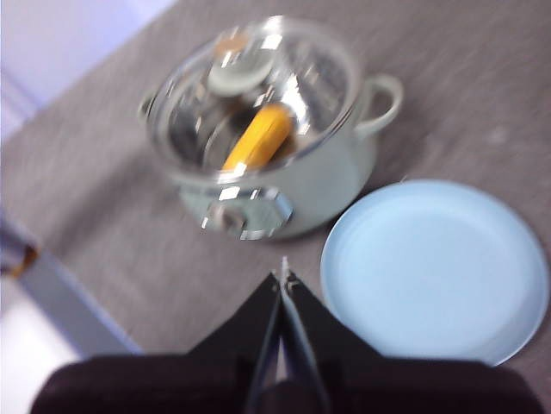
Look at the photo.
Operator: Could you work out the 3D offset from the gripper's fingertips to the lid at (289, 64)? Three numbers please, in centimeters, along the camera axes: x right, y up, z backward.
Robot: (0.9, 19.9, -34.2)
